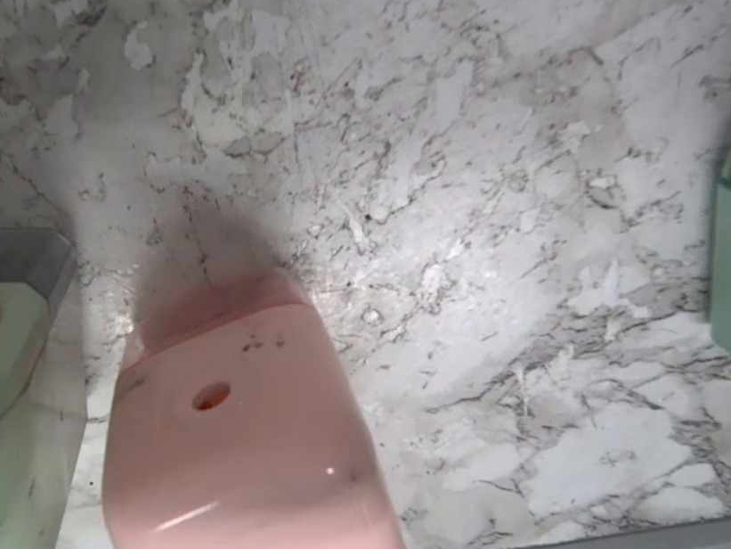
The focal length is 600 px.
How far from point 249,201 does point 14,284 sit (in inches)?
2.67

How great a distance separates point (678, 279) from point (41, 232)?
0.189m

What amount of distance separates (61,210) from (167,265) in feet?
0.104

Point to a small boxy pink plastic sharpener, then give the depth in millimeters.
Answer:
[249, 466], 99 millimeters

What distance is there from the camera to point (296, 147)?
16.0cm

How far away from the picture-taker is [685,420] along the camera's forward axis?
23.5 cm

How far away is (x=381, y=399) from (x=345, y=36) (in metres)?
0.103

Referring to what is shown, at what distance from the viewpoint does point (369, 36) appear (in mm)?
156

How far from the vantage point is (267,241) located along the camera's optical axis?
6.56 inches

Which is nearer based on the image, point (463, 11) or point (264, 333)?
point (264, 333)

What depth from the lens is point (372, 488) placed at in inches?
4.31

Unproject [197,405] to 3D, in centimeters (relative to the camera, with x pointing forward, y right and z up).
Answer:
(11.4, -3.4, -2.5)

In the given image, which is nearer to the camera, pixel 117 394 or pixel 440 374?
pixel 117 394

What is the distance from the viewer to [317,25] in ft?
0.494

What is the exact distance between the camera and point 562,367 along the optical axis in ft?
0.695

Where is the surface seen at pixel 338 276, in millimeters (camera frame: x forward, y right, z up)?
(177, -9, -1)

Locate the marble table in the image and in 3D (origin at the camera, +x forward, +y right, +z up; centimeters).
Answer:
(369, 40), at (15.6, 0.0, 5.4)

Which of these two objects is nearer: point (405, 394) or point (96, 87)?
point (96, 87)

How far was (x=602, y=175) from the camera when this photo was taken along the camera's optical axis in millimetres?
190
